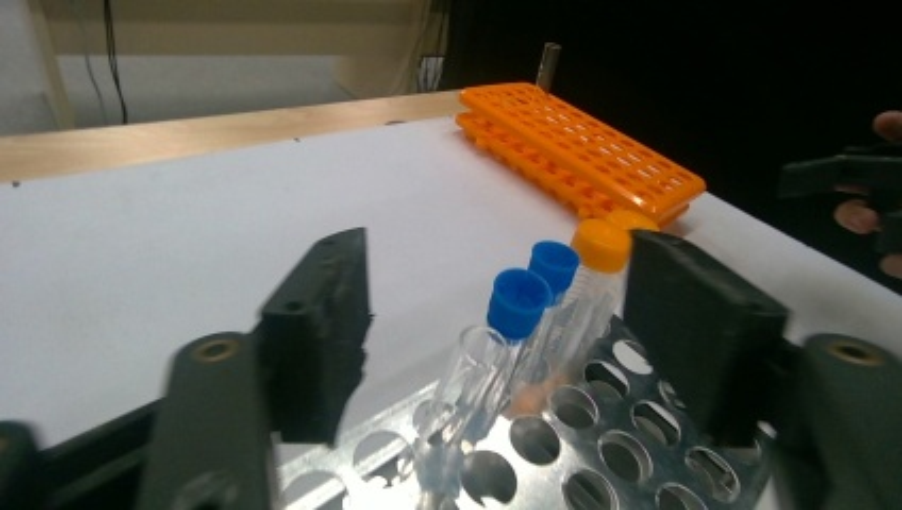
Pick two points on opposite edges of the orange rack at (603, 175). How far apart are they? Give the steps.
True span ≈ 24.3 cm
Edges: (459, 96), (675, 216)
Span in the image = √((675 − 459)² + (216 − 96)²) = 247 px
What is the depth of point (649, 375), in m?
0.196
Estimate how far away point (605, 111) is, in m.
1.249
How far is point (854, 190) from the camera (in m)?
0.331
